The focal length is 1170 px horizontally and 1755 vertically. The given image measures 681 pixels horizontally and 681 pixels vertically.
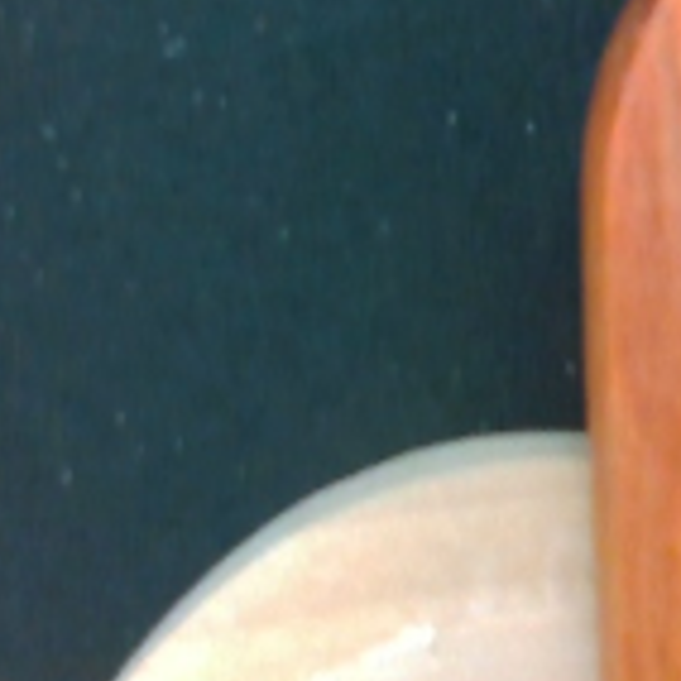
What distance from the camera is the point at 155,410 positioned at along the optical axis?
112 mm

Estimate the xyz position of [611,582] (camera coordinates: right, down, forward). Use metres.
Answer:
(0.021, 0.013, 0.093)

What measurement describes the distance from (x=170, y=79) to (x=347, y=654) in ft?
0.126

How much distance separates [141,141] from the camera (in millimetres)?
110

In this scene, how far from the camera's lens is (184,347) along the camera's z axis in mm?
112

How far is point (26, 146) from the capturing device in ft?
0.363

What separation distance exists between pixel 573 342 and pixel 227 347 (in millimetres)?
32

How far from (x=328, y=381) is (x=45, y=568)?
1.17 inches

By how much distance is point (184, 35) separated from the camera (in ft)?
0.356

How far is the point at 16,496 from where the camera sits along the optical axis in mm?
114

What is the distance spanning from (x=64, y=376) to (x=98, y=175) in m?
0.013

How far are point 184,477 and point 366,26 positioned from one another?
0.033 meters

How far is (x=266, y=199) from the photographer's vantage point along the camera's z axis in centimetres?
11.0

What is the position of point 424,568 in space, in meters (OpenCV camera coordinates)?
(0.007, 0.013, 0.102)

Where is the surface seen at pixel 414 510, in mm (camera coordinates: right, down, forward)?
(6, 10, 102)

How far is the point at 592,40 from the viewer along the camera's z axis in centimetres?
10.6

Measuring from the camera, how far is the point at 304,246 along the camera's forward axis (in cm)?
11.0
